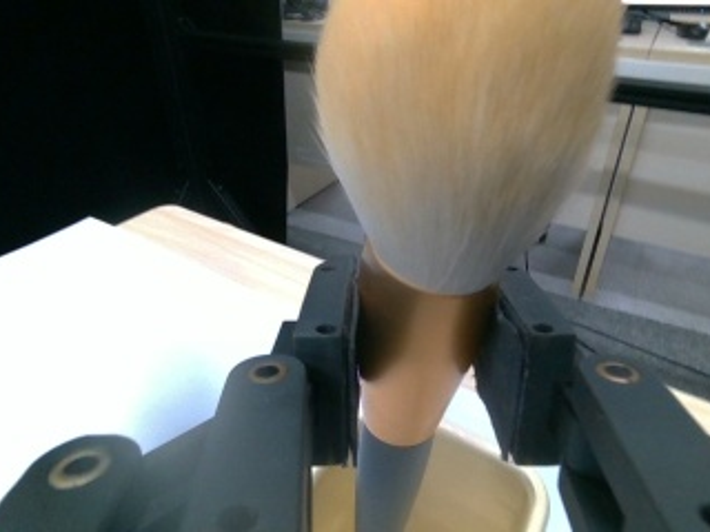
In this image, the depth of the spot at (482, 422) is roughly 0.319 meters.
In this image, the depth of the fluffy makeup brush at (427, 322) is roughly 0.084 meters.
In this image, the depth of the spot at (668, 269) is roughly 1.547 meters.
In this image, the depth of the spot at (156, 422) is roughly 0.331 meters.
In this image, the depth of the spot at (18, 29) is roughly 1.140 meters.
